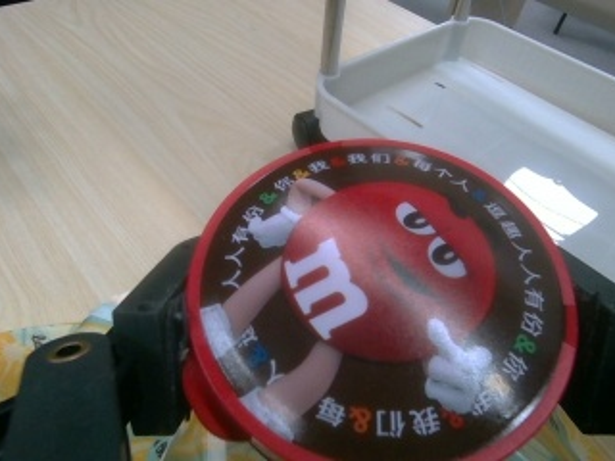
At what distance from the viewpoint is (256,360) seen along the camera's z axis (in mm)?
66

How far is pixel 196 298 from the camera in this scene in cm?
7.3

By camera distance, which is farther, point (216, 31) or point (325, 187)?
point (216, 31)

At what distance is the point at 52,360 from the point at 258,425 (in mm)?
32

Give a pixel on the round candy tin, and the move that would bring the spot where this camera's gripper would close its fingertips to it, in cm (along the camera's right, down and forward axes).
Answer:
[379, 296], offset (-0.1, 0.5, -4.0)

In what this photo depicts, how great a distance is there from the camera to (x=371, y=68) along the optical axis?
0.315 m

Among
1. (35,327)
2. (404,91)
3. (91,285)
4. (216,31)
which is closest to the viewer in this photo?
(35,327)

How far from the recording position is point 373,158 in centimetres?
8.9

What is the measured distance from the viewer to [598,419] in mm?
71

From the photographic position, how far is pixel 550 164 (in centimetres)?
30.3

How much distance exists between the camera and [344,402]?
0.205 ft

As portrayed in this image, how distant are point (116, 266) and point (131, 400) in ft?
0.727

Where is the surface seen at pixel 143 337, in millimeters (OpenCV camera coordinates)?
(-27, 17, 69)

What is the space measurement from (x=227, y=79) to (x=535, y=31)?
71.75 inches

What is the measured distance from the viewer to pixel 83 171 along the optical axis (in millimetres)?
323

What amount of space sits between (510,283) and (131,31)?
506mm

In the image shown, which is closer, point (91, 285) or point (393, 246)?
point (393, 246)

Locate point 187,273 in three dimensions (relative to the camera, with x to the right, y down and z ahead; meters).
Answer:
(-0.023, 0.008, 0.081)
